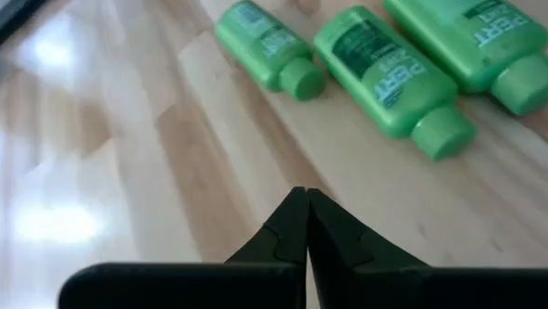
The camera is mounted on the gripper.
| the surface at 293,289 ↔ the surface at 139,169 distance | 9 in |
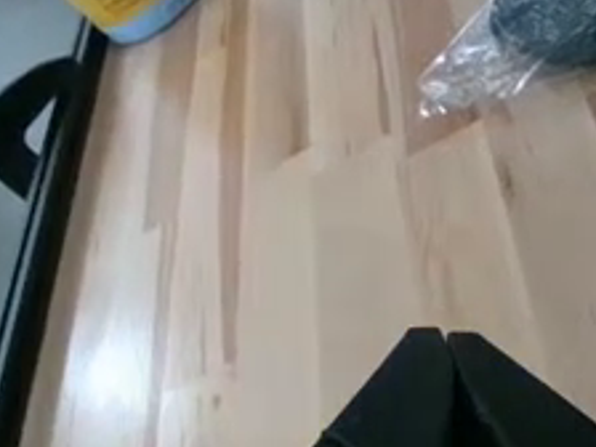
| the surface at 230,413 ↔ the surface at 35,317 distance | 7 in |
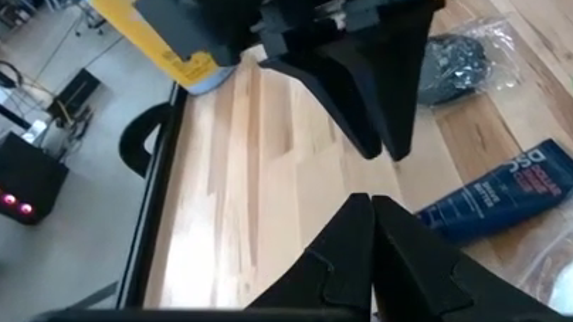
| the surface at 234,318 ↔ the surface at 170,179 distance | 22 in |
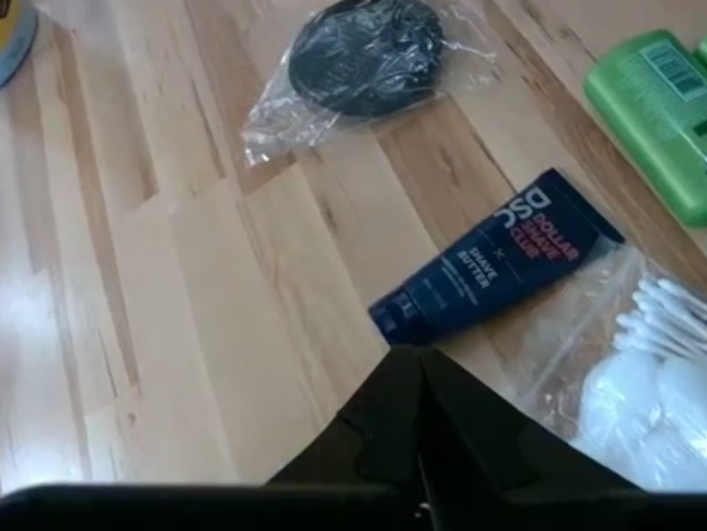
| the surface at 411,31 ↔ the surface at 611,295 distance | 7 in |
